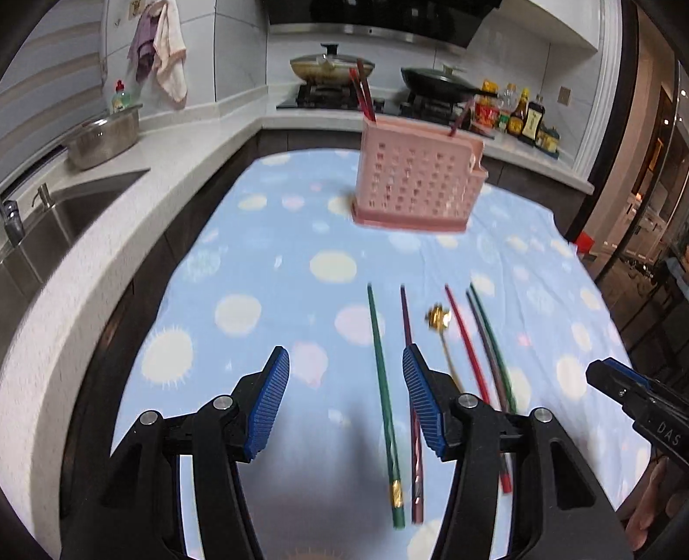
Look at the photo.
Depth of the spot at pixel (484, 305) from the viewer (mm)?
Roughly 287 millimetres.
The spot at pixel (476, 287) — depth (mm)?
Roughly 307 millimetres.
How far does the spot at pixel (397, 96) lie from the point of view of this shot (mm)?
Roughly 1033 millimetres.
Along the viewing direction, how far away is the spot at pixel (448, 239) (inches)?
Roughly 14.6 inches.
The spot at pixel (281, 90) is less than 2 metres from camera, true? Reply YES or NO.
YES.
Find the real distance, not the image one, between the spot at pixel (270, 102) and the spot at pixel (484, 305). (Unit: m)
Roughly 0.973 metres.
